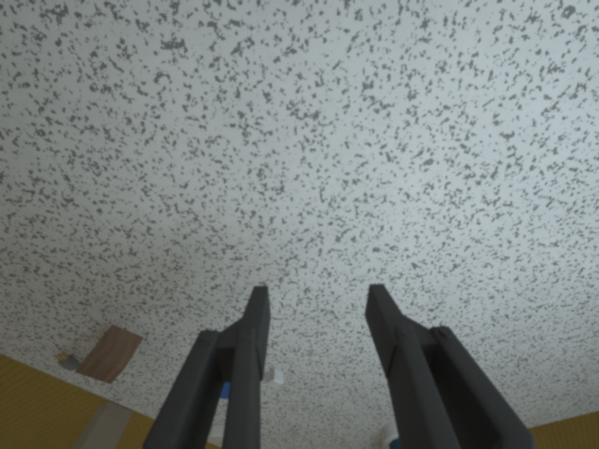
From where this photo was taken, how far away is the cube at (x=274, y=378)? About 30.5 centimetres
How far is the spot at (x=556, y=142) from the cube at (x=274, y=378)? About 37.5 centimetres
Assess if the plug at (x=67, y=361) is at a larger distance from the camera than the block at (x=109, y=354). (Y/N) Y
